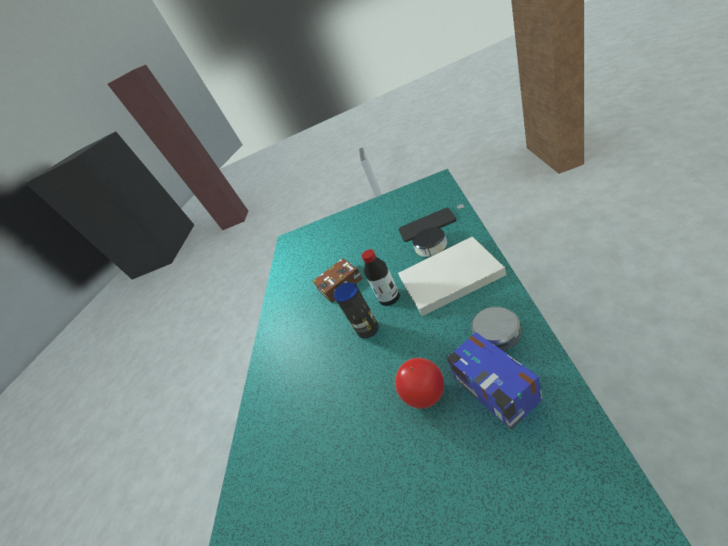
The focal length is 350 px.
Q1. What's the camera's distance to the point at (x=503, y=365) in centimetres? No need to be exact.
A1. 54 cm.

Q2. I need the actual distance from the point at (x=507, y=318) to the can @ (x=356, y=309), not the on-screen one. I need it in centimetres. No need to be exact.
A2. 29 cm.

Q3. I'd like to know the distance between the box @ (x=496, y=379) and the bottle @ (x=379, y=278). I need it in centimetres. No need to be exact.
A3. 33 cm.

Q4. I'd like to know which is nearer the camera: the can @ (x=356, y=309) or the box @ (x=496, y=379).
A4. The box.

Q5. How far do you reckon the point at (x=663, y=527) is from the point at (x=503, y=365) in centimetres? No need to be exact.
A5. 24 cm.

Q6. Camera distance of the bottle @ (x=379, y=278) in centimetres? No need to be exact.
A6. 78 cm.

